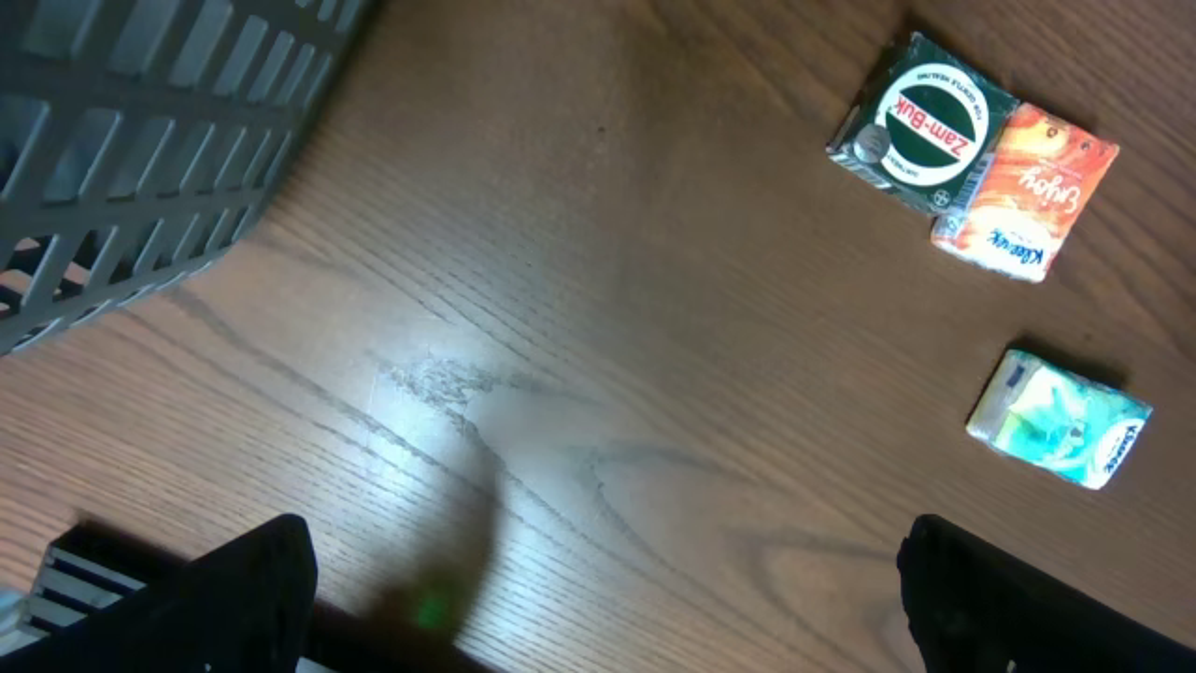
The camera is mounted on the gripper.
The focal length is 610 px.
### Find the true width of the teal packet seen at (1053, 419). Use metres.
0.052 meters

